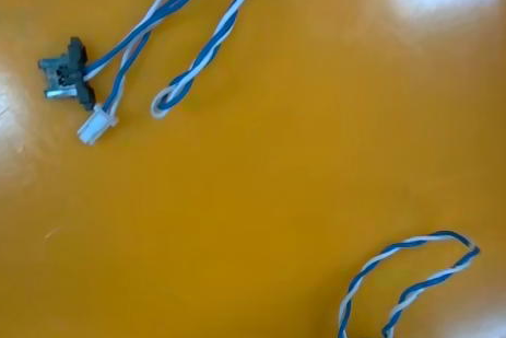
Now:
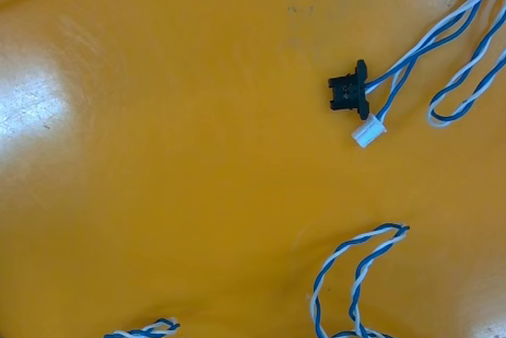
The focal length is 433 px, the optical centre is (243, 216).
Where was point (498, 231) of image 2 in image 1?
[282, 244]
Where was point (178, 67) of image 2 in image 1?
out of view
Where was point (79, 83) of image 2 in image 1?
out of view
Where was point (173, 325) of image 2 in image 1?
out of view
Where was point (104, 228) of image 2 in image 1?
out of view
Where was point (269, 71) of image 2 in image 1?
out of view
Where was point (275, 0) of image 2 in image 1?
out of view
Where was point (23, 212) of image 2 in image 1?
out of view
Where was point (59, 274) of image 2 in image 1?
out of view
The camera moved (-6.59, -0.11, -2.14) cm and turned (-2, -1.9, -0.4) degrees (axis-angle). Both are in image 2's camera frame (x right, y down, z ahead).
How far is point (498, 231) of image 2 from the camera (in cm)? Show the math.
Match in image 1: (282, 244)
Lens distortion: small
With the camera's turn undone = (282, 244) rotated by (2, 1.9, 0.4) degrees = (296, 229)
Disparity in x = 296 - 498 = -202 px
Pixels from centre = 296 - 243 = 53 px
Depth = (focal length * move right - pixels from centre * move ahead) / disparity = (433 * (-6.59) - 53 * (-2.14)) / (-202) = (-2853.47 - (-113.42)) / (-202) = -2740.05 / (-202) = 13.6 cm
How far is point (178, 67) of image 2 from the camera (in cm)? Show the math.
Match in image 1: out of view, so can't triangulate
Estimated depth ≈ 11.8 cm
